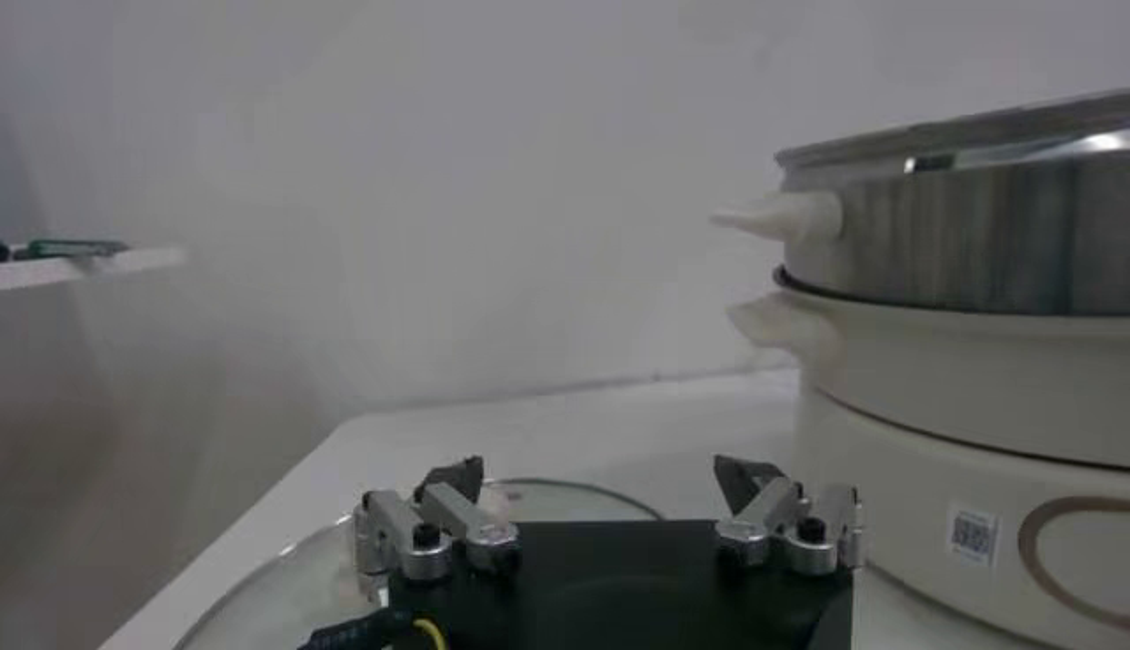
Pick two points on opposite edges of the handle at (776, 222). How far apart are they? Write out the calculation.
Real size: about 2.4 cm
Endpoints: (776, 193), (777, 239)
Apparent size = sqrt((777 - 776)^2 + (239 - 193)^2) = 46 px
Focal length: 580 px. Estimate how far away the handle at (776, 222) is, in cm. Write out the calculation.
Depth = focal length * real size / apparent size = 580 * 2.4 / 46 = 30.3 cm
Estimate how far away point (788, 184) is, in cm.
32.1
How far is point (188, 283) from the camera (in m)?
0.64
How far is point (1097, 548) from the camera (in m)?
0.21
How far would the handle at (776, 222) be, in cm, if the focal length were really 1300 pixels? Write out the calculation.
Depth = focal length * real size / apparent size = 1300 * 2.4 / 46 = 67.8 cm
